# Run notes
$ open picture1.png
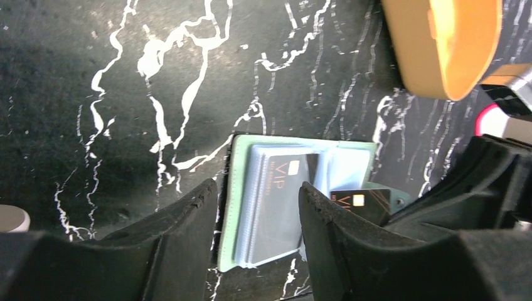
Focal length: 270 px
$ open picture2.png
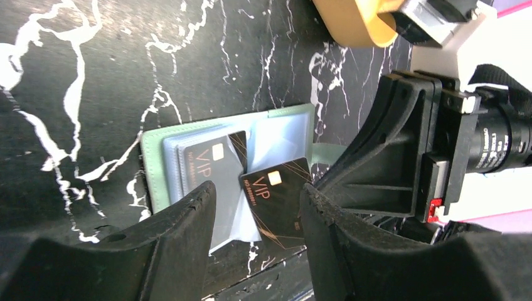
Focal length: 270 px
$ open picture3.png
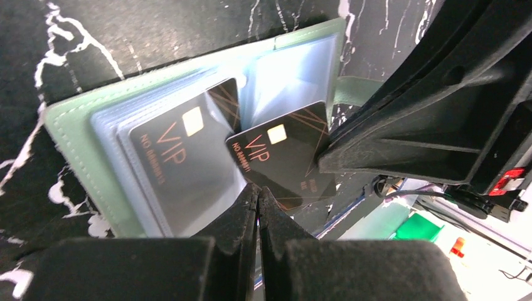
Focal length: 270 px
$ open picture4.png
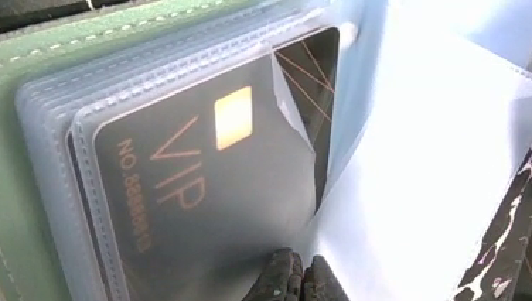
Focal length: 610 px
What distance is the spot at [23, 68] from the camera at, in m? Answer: 0.095 m
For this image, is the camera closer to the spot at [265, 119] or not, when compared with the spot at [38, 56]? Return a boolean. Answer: false
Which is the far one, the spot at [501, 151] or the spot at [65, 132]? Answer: the spot at [501, 151]
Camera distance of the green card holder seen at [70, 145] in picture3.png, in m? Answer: 0.093 m
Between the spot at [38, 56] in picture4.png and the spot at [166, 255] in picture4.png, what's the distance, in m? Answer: 0.043 m
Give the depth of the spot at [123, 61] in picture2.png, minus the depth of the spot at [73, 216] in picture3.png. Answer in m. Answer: 0.039 m
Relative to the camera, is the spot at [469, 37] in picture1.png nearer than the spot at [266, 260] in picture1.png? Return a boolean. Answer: false
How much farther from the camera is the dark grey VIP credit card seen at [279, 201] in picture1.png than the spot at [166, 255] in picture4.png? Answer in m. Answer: 0.085 m
